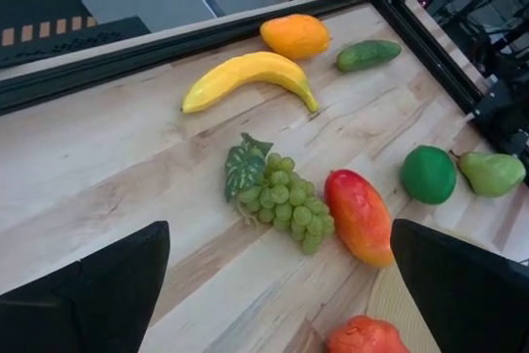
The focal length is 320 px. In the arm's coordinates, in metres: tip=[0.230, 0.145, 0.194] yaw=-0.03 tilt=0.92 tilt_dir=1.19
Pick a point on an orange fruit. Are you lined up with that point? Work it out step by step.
Orange fruit: pixel (295, 35)
Spot straight below the gripper: (165, 304)
Offset right in the image: about 0.121 m
Offset up in the image: about 0.348 m
Image right, in the arm's axes = (cos(yaw), sin(yaw)) = (cos(-0.03), sin(-0.03)) = (1.000, -0.030)
Image up, in the arm's axes = (-sin(yaw), cos(yaw)) = (0.030, 1.000)
Move = offset right * image right + offset up * image up = 0.121 * (1.000, -0.030) + 0.348 * (0.030, 1.000) = (0.131, 0.344) m
Target = tip + move = (0.230, 0.145) + (0.131, 0.344) = (0.361, 0.489) m
Distance to move = sqrt(0.131^2 + 0.344^2) = 0.368 m
Lined up (within 0.02 m)? 0.368 >= 0.02, so no
